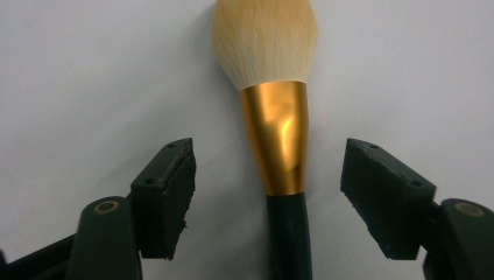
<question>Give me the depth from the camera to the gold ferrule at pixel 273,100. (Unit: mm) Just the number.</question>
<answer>104</answer>
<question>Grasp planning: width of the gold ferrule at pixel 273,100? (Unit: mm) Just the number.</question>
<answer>24</answer>
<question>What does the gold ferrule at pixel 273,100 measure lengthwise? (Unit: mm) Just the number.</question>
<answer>46</answer>
